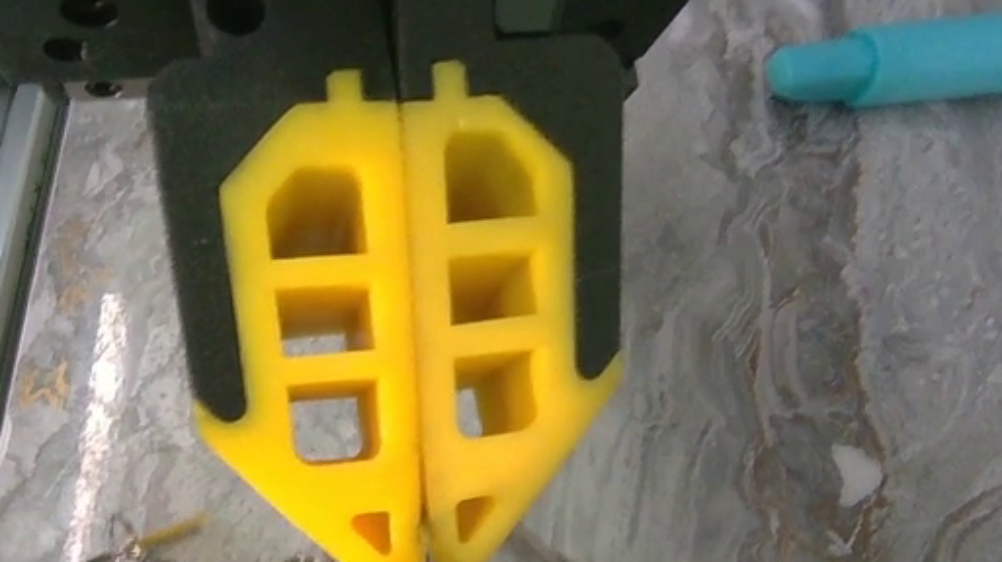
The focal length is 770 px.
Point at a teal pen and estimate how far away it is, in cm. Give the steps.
Pixel: (991, 53)
Endpoints: (903, 23), (911, 101)
Span in pixels = √((911 - 903)² + (101 - 23)²) = 78 px
True span ≈ 3.1 cm
Depth = focal length × true span / span in pixels = 770 × 3.1 / 78 = 30.6 cm
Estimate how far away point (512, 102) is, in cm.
8.6
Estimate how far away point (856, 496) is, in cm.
26.3
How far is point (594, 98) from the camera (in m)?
0.09
